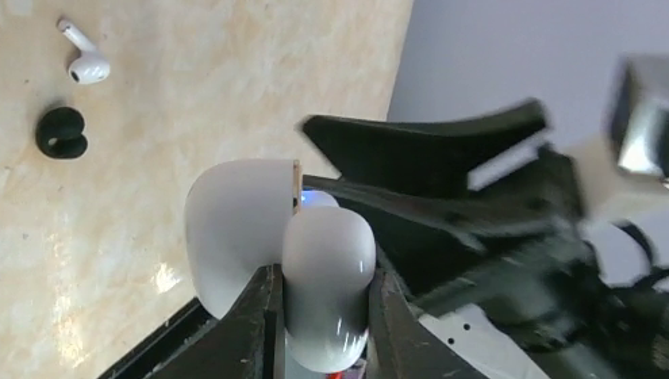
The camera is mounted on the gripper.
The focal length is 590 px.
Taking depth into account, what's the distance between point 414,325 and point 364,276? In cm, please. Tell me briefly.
It comes to 2.8 cm.
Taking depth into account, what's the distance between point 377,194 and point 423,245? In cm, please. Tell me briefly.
It comes to 3.3 cm.
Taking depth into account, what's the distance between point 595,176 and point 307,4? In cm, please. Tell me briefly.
It comes to 28.7 cm.
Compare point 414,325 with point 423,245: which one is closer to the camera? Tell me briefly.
Should be point 414,325.
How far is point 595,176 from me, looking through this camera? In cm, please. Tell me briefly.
25.9 cm.
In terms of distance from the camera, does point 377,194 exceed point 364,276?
yes
